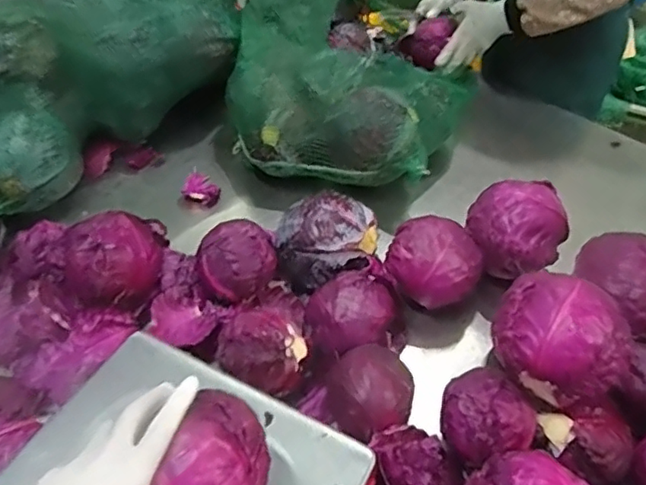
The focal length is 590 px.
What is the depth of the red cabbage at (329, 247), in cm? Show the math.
Edge pixels: (274, 242), (377, 242)
Real span ~ 14.1 cm
Apparent span = 377 - 274 = 103 px
Distance from the camera = focal length * real span / apparent span = 590 * 14.1 / 103 = 80.8 cm
